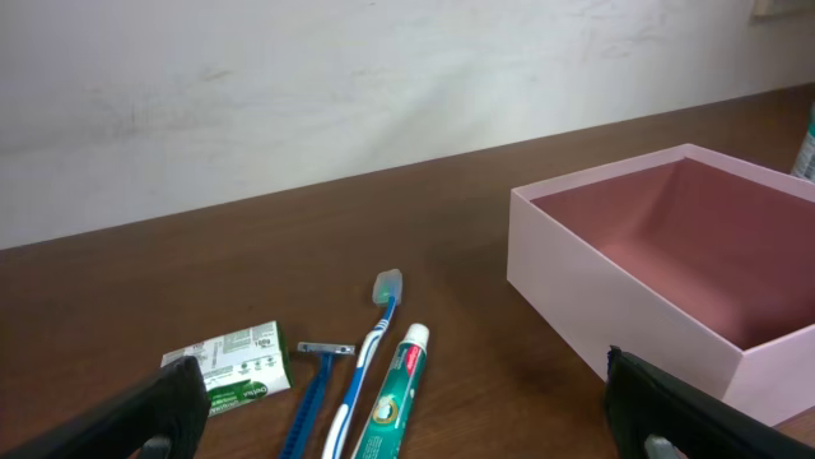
If a flash went off at the camera, which object would its light reach last, the blue toothbrush at pixel (389, 279) or the green toothpaste tube at pixel (380, 440)?
Answer: The blue toothbrush.
Assuming they are the same real size, which would fill less of this camera's frame, the green toothpaste tube at pixel (380, 440) or the blue toothbrush at pixel (389, 279)?
Answer: The blue toothbrush.
